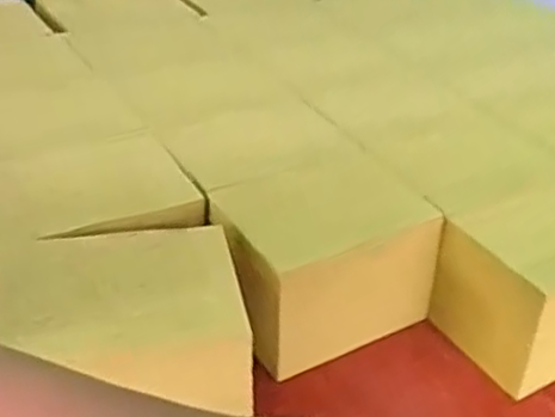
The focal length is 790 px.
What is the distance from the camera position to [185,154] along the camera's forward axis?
0.705 m

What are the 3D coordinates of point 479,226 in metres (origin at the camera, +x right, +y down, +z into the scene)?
(0.169, 0.015, 0.648)

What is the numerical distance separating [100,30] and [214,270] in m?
0.444

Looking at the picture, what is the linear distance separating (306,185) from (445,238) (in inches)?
4.99

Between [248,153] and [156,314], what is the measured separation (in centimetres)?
19.8

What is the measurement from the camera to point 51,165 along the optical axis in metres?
0.674

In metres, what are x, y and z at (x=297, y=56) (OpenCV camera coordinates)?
(0.023, -0.168, 0.872)

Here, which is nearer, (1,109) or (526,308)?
(526,308)

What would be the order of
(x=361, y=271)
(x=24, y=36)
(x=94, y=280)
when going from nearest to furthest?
(x=94, y=280) → (x=361, y=271) → (x=24, y=36)

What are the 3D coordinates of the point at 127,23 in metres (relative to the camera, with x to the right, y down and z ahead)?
(-0.169, -0.209, 0.906)

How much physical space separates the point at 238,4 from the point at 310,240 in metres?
0.464

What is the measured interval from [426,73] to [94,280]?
471 millimetres

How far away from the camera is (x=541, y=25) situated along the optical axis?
97.1 cm

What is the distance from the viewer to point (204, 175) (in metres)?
0.682

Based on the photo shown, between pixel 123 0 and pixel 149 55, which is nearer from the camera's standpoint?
pixel 149 55

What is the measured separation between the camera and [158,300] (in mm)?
548

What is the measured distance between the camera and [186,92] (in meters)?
0.766

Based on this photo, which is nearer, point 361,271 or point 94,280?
point 94,280

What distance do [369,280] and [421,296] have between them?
66 millimetres

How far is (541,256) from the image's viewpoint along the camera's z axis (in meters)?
0.617

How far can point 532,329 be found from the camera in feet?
1.940

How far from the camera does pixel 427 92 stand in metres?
0.840

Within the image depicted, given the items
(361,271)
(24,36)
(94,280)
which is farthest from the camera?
(24,36)
